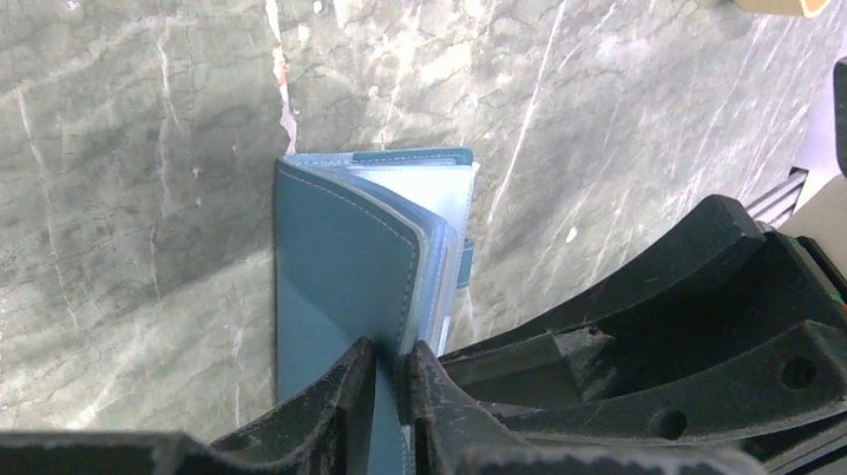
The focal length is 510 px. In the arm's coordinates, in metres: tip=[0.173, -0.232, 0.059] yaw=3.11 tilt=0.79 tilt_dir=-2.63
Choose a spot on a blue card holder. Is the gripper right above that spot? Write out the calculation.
Blue card holder: pixel (373, 205)
Spot straight below the gripper: (390, 345)
Offset right in the picture ~ 0.002 m
Offset up in the picture ~ 0.039 m
Picture right, in the arm's axes = (cos(yaw), sin(yaw)) = (cos(3.11), sin(3.11)) = (-1.000, 0.032)
Picture up, in the arm's axes = (-sin(yaw), cos(yaw)) = (-0.032, -1.000)
Move = offset right * picture right + offset up * picture up = 0.002 * (-1.000, 0.032) + 0.039 * (-0.032, -1.000) = (-0.003, -0.039) m
New position = tip + move = (0.173, -0.232) + (-0.003, -0.039) = (0.170, -0.271) m
Distance to move = sqrt((-0.003)**2 + (-0.039)**2) = 0.039 m
Lined up (within 0.02 m)? 0.039 >= 0.02, so no
